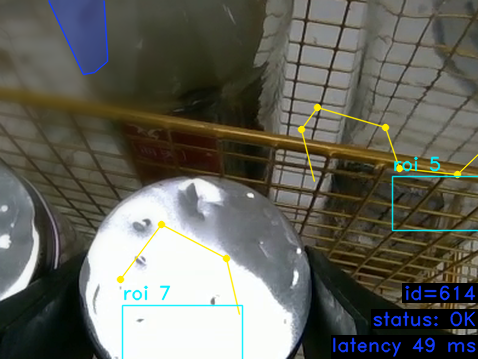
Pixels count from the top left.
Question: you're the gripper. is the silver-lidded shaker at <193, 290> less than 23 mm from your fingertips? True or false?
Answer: false

